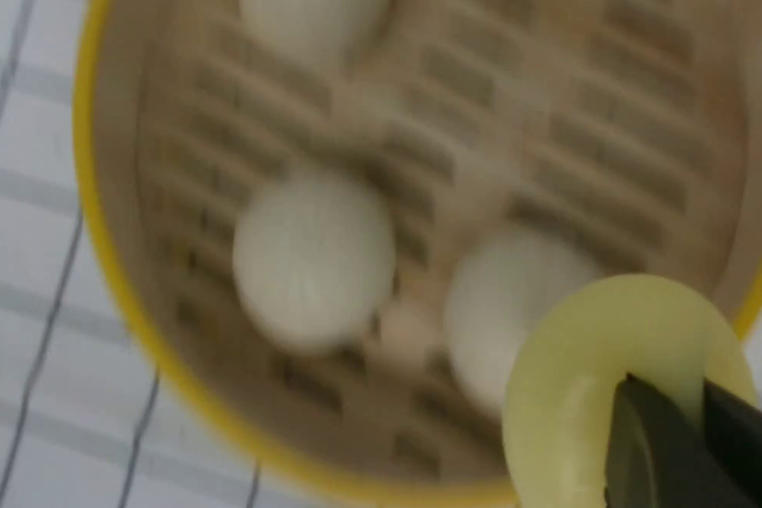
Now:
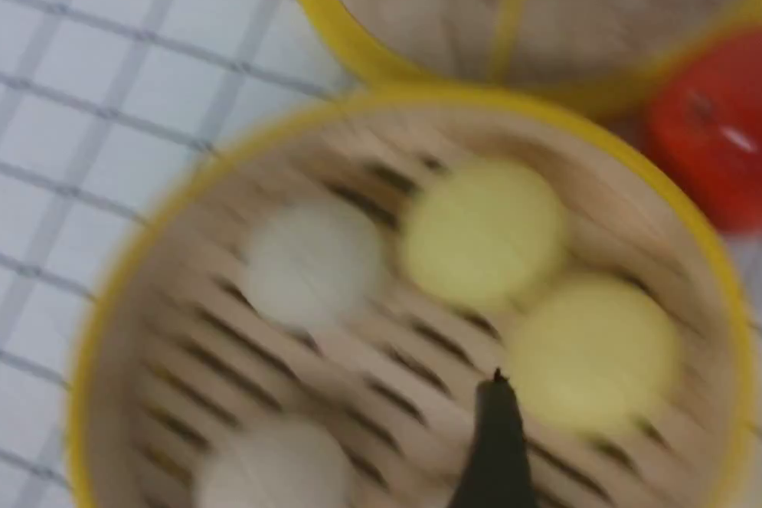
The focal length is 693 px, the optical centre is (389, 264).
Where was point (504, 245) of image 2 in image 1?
out of view
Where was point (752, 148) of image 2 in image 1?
out of view
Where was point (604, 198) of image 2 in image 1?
out of view
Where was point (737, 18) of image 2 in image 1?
out of view
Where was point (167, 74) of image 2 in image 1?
out of view
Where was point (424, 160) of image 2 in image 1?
out of view
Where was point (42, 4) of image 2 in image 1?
out of view
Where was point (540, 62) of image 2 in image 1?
out of view
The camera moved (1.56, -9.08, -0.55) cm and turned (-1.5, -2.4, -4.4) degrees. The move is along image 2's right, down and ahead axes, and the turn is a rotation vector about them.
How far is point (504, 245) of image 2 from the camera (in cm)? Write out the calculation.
Match in image 1: out of view, so can't triangulate
Depth by eye: about 22.8 cm
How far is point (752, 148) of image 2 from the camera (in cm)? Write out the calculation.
Match in image 1: out of view, so can't triangulate
Depth by eye: about 20.5 cm
